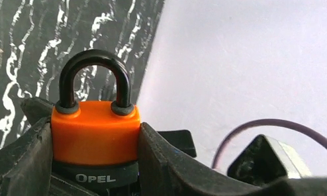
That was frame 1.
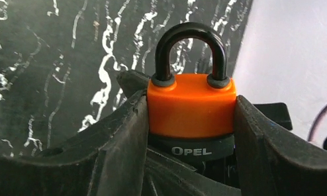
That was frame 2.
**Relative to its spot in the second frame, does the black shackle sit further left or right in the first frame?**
left

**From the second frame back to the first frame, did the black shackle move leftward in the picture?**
yes

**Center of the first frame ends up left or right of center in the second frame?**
right

